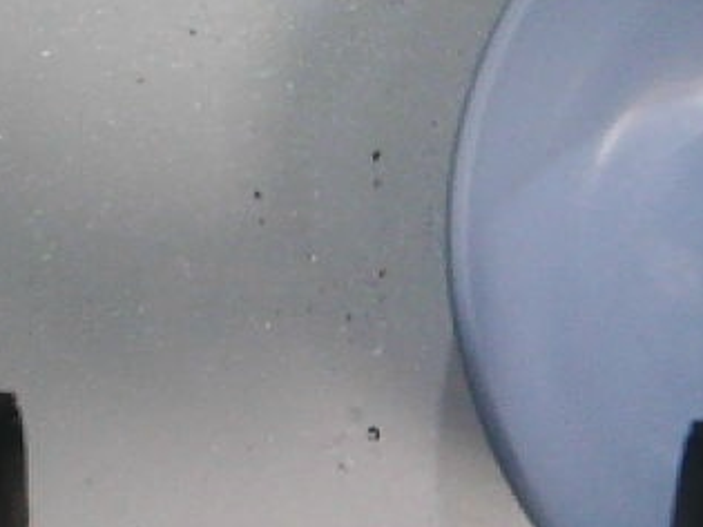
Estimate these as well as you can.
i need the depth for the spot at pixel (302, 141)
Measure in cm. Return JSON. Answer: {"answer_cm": 21.0}
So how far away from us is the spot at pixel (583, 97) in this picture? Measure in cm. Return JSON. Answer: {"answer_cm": 20.3}
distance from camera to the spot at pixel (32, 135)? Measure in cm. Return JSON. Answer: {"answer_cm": 20.8}
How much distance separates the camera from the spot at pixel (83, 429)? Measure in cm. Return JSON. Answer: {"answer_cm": 20.4}
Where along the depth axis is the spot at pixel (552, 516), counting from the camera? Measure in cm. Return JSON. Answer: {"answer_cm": 15.2}
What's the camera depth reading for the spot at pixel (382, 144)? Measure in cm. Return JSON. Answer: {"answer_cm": 21.1}
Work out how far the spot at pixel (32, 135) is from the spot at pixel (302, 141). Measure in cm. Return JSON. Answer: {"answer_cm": 5.1}
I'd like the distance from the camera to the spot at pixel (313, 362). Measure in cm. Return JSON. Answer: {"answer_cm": 20.7}
